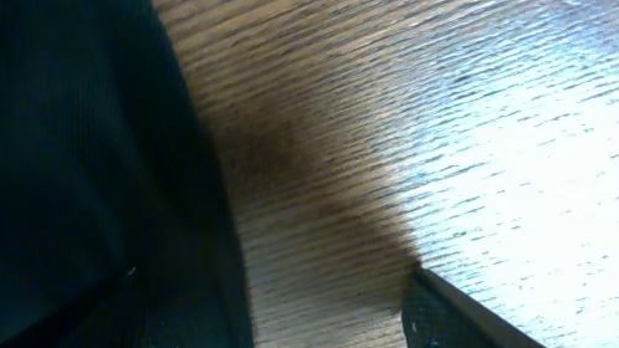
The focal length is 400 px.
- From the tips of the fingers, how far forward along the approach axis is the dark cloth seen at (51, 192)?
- 6 mm from the fingertips.
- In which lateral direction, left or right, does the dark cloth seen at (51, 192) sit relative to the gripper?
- Looks like left.
